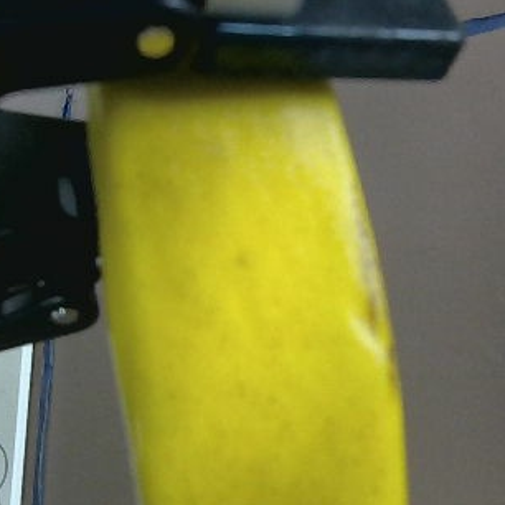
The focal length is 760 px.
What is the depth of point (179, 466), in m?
0.11
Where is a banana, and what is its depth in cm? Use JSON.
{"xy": [250, 330], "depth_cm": 11.0}
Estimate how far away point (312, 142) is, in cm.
11.9
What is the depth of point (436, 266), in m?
0.37
